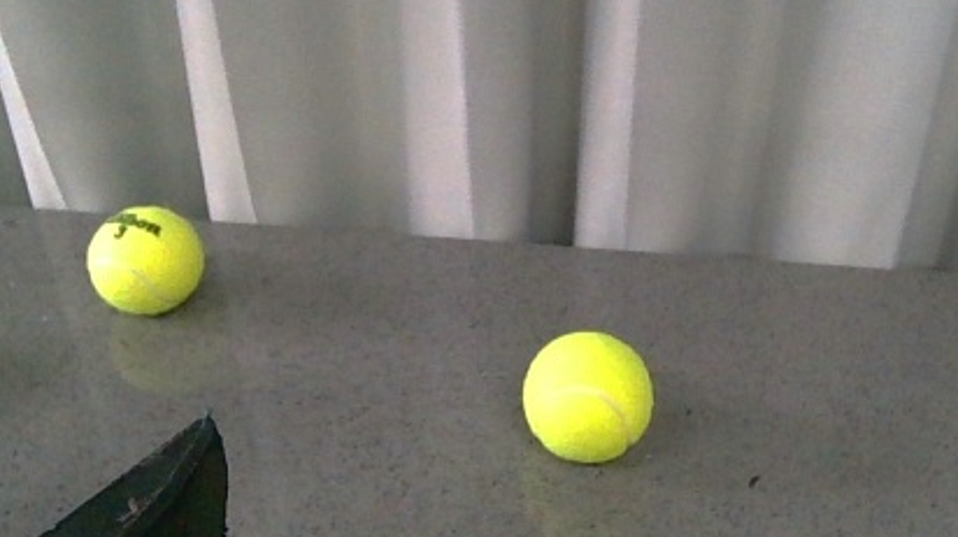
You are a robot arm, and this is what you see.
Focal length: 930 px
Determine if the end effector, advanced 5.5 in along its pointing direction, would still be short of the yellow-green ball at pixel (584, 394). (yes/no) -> yes
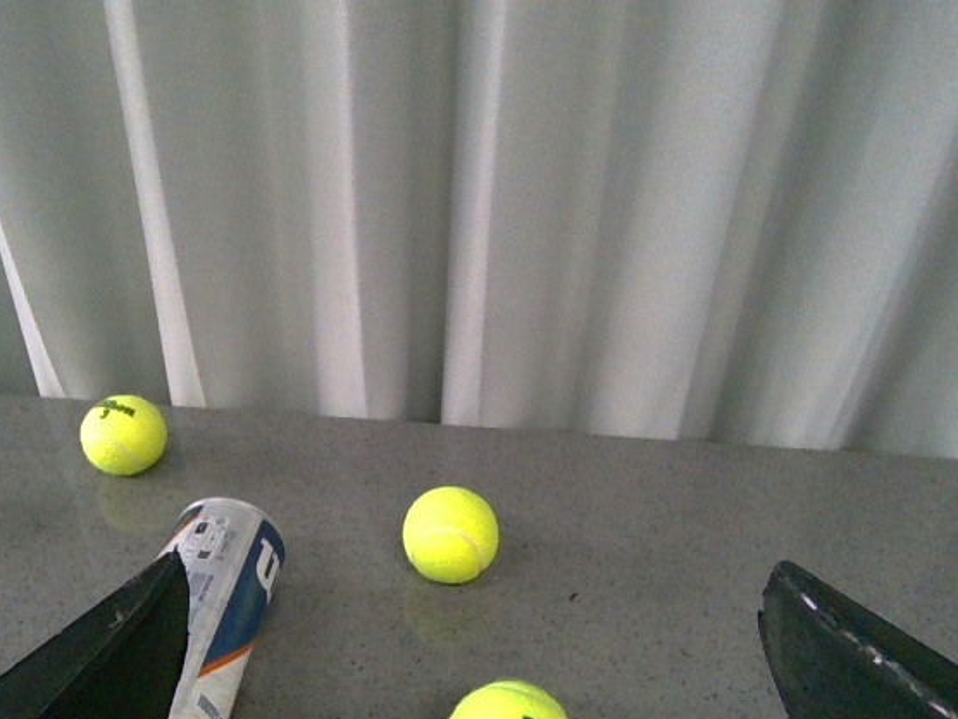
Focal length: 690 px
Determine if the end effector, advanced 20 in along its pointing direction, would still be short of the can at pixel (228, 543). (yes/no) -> no
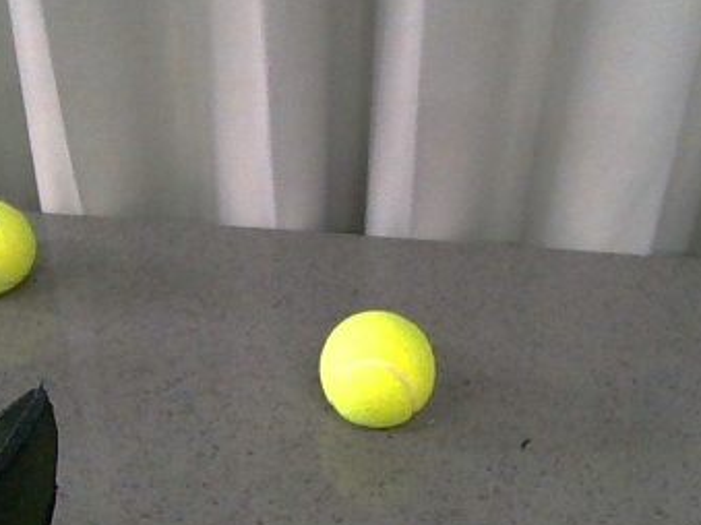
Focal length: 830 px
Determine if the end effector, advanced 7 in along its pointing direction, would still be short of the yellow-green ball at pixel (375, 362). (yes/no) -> yes
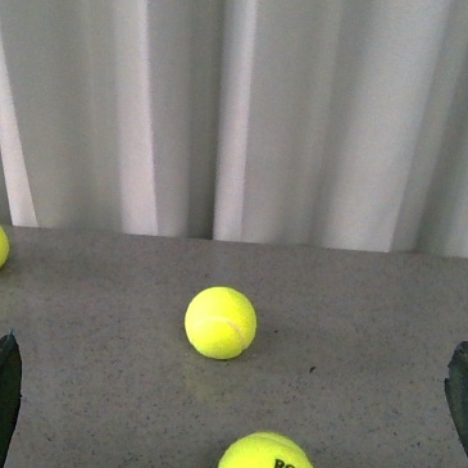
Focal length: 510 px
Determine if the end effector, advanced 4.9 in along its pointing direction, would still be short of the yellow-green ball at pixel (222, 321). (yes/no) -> yes
